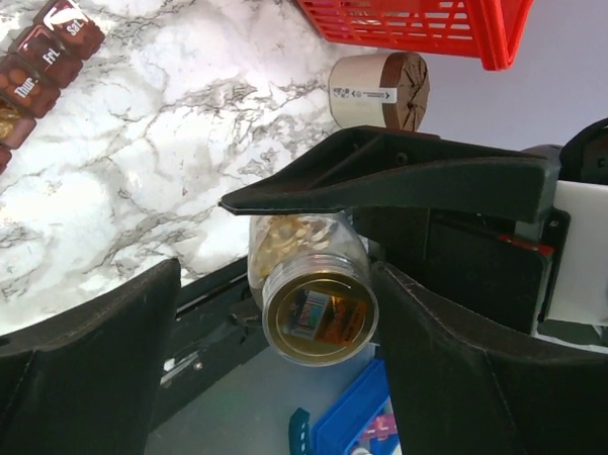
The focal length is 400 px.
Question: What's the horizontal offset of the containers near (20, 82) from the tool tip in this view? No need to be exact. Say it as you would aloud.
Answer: Left by eighteen centimetres

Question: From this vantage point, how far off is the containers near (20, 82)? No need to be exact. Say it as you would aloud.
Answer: Twenty-seven centimetres

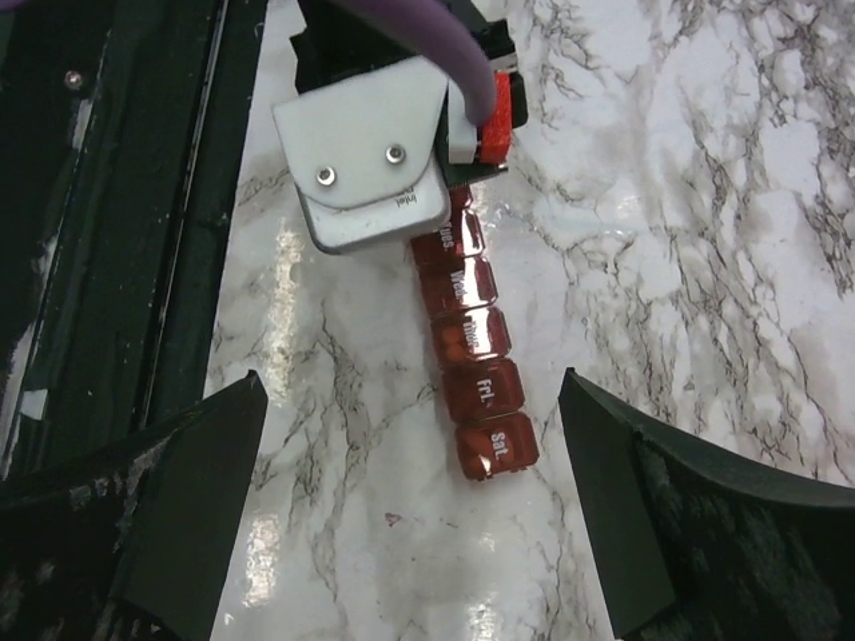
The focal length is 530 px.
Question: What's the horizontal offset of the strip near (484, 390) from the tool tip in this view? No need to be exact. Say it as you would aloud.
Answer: Right by three centimetres

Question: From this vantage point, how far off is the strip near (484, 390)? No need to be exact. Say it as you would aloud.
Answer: Twenty-seven centimetres

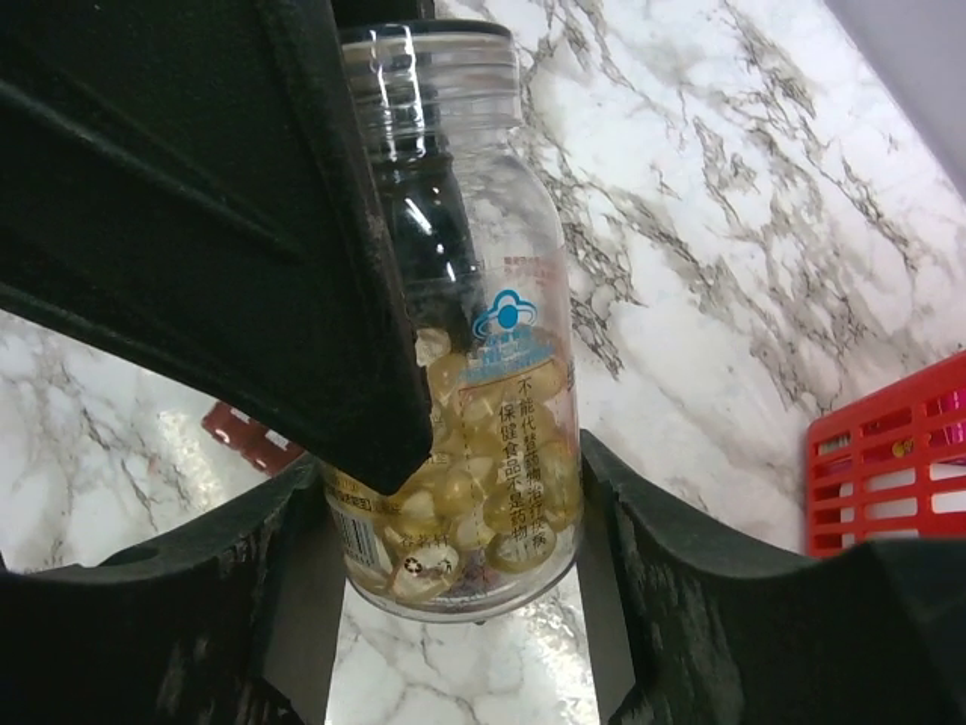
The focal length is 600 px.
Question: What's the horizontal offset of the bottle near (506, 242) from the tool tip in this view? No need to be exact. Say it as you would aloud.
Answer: Right by one centimetre

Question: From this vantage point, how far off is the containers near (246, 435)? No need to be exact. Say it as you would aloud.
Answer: Thirty-four centimetres

